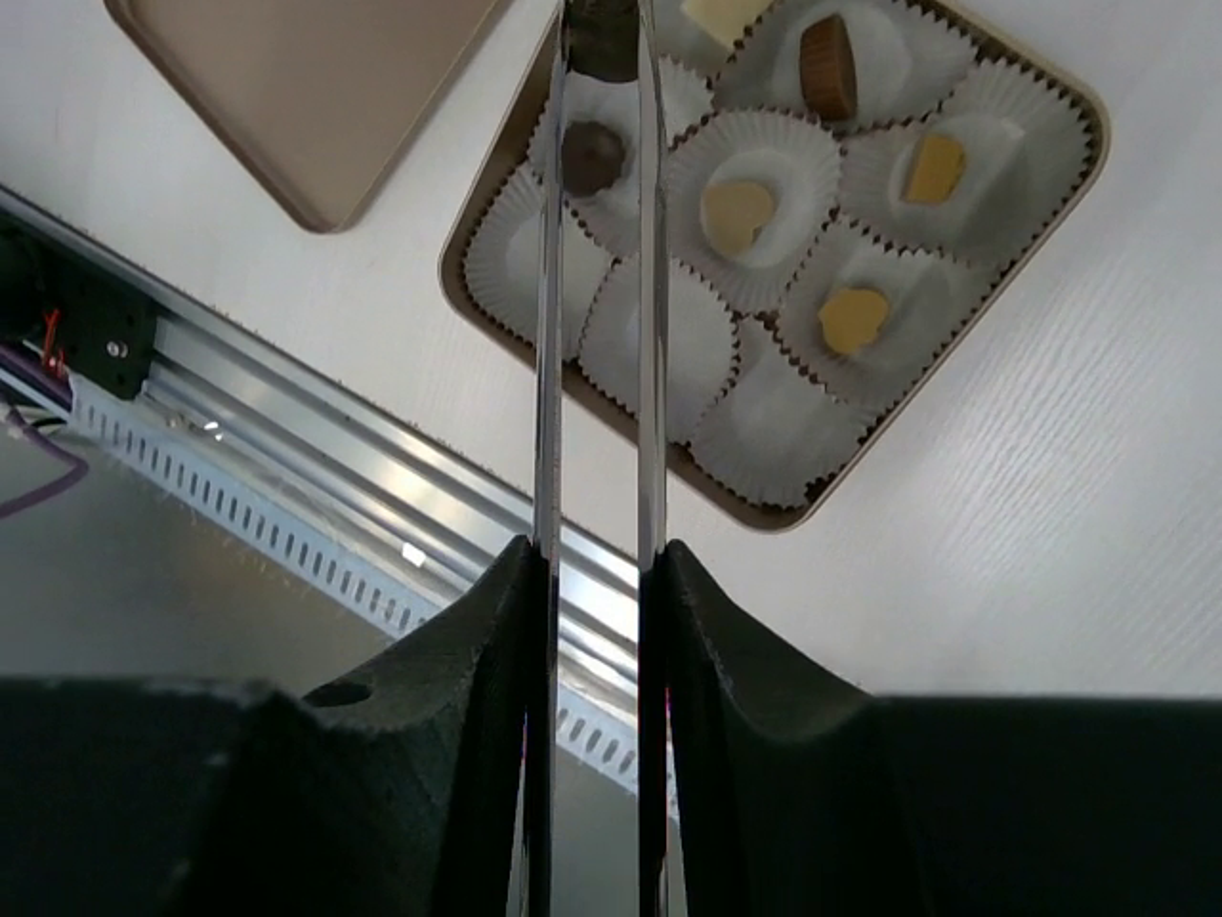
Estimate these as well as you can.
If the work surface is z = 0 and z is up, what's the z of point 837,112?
approx. 2.2cm

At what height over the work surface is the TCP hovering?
approx. 20.4cm

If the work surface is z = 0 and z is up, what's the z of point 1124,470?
approx. 0.0cm

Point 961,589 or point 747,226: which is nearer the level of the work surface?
point 961,589

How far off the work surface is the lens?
approx. 33.2cm

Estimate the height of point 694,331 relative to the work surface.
approx. 3.1cm

